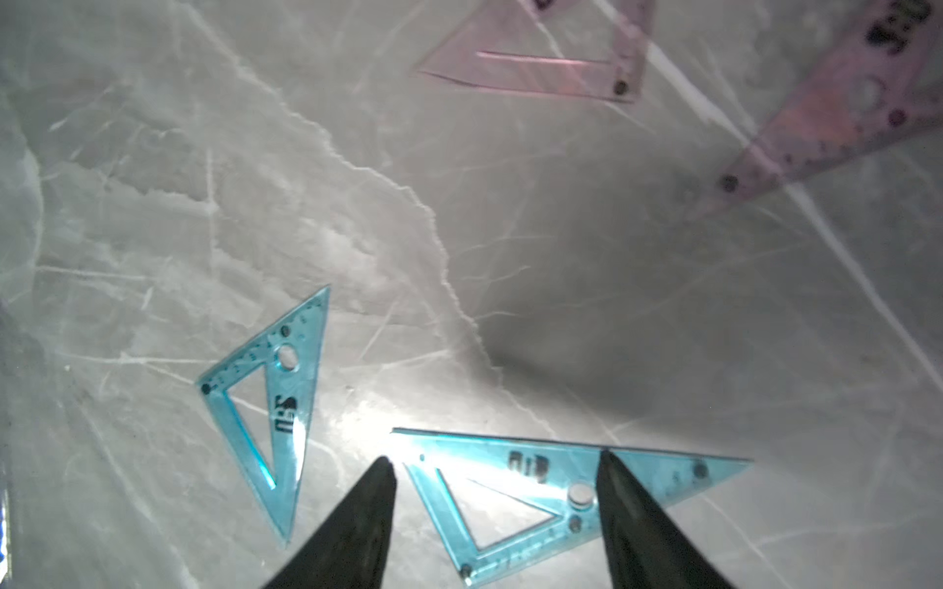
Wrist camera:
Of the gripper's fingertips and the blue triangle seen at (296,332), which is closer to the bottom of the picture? the gripper's fingertips
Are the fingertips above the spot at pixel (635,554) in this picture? yes
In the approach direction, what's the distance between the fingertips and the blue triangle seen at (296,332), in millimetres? 52
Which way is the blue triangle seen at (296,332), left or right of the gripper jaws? left
